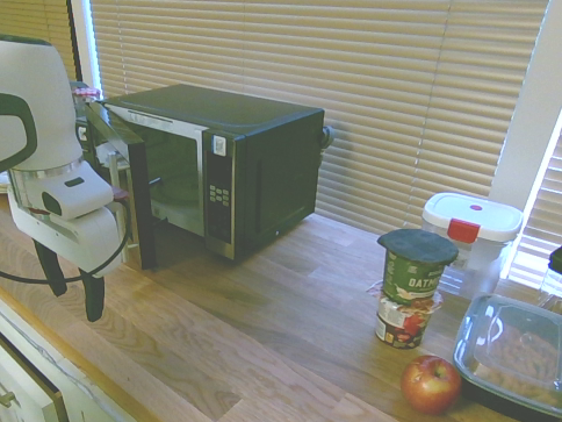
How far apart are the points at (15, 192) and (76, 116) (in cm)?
11.1
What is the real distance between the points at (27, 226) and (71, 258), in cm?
10.1
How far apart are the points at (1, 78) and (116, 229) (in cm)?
18.8
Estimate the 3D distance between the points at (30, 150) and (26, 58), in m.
0.087
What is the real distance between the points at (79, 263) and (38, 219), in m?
0.088
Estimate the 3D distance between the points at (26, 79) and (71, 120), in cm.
6.3
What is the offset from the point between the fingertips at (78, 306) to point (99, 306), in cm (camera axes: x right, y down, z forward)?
4.0, -0.5, -3.8
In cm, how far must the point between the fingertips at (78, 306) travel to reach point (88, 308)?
5.7
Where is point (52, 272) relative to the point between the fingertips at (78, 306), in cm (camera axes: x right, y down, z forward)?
-3.5, -4.8, -0.3
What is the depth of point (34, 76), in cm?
45.7
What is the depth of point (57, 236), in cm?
56.1
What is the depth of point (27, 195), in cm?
51.7
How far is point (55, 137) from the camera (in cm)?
49.6
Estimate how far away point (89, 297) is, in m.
0.589
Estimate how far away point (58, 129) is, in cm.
49.4
